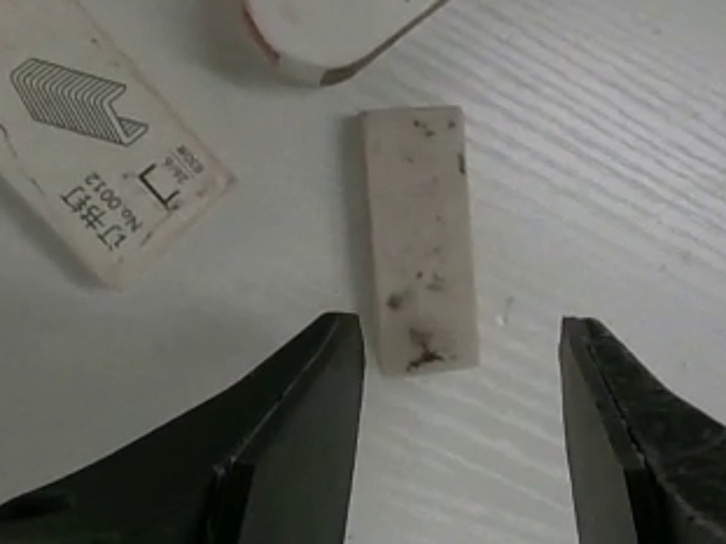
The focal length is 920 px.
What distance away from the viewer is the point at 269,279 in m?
0.193

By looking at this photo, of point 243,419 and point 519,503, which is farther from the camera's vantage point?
point 519,503

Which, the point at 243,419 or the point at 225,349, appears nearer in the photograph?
the point at 243,419

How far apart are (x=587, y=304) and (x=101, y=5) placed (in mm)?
118

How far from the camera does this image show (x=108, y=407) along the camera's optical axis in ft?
0.627

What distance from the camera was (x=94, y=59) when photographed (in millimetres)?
170

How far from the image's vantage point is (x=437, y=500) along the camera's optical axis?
0.664 ft

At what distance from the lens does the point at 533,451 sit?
20.4 centimetres

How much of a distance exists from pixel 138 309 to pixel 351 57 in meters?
0.067

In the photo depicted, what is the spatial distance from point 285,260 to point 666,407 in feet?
0.354

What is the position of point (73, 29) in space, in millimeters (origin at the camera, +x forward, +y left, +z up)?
(170, 51, 43)

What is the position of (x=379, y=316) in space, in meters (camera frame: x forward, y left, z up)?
(0.188, -0.004, -0.009)

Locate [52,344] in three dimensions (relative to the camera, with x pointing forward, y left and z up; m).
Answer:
(0.189, 0.060, -0.014)

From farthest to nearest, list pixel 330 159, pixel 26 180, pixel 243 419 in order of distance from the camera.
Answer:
1. pixel 330 159
2. pixel 26 180
3. pixel 243 419

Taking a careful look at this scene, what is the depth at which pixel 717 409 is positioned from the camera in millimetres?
210

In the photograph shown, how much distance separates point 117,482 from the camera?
8.6 cm

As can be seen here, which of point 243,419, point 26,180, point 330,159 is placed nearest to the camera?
point 243,419

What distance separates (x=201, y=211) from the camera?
0.580 ft

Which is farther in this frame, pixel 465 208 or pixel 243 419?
pixel 465 208

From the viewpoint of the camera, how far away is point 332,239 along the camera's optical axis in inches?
7.63

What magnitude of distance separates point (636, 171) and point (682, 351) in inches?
1.73

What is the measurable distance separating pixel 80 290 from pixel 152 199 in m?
0.028

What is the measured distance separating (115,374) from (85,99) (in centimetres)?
5.5
